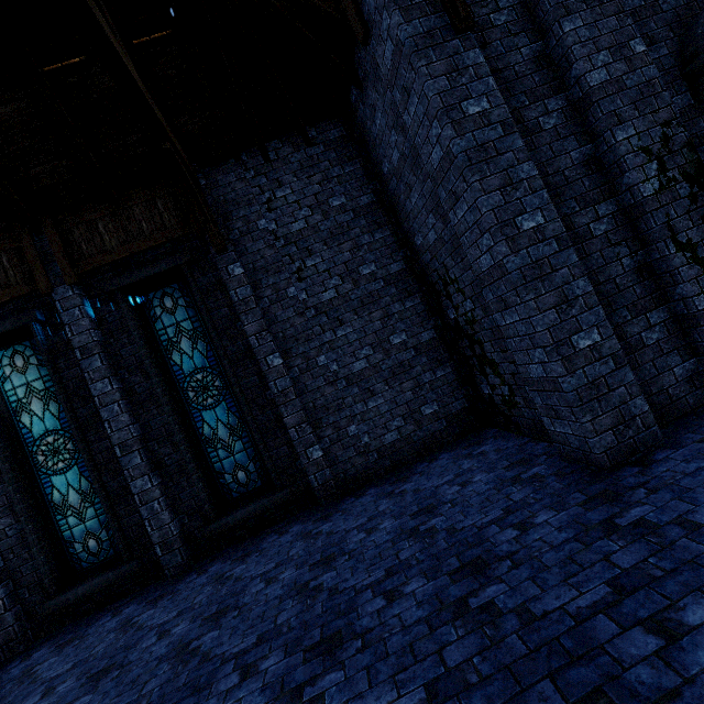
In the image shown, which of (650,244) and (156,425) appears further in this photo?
(156,425)

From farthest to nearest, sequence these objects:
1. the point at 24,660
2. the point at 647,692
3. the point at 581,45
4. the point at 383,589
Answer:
1. the point at 24,660
2. the point at 581,45
3. the point at 383,589
4. the point at 647,692

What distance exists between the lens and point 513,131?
13.5 feet

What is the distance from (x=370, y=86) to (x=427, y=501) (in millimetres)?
6804

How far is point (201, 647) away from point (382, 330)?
544 centimetres

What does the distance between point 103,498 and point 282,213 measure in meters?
6.41

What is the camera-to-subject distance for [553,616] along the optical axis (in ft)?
8.26

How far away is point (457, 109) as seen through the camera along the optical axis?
407 cm

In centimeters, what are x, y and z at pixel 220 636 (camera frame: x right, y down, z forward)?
(-150, 325, 403)

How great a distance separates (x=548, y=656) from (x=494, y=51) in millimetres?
6249

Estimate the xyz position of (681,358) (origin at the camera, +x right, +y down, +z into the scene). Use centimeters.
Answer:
(411, 8, 439)

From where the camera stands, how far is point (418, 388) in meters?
7.11

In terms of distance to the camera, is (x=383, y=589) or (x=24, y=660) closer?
(x=383, y=589)

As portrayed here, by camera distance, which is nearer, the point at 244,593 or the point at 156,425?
the point at 244,593

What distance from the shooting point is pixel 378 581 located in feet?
12.4

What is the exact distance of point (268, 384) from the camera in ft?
22.3

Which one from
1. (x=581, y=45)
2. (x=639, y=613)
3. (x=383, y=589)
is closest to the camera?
(x=639, y=613)

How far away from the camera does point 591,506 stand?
348 cm

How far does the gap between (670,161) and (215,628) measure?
25.9ft

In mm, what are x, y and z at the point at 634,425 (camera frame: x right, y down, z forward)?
(3170, 822, 3955)

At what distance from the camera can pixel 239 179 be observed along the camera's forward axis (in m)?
7.14

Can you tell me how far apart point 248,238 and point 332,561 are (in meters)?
5.88

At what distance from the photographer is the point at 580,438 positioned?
160 inches
